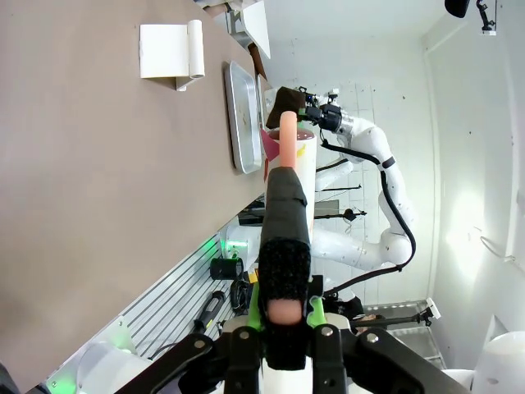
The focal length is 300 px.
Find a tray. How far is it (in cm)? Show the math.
Pixel: (250, 135)
Endpoints: (238, 65), (249, 172)
Size in the image = sqrt((249 - 238)^2 + (172 - 65)^2) = 108 px
Real size: about 37.0 cm
Distance = focal length * real size / size in the image = 300 * 37.0 / 108 = 102.8 cm
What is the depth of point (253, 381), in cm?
7.7
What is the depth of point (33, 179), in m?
0.241
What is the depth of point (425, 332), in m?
3.417
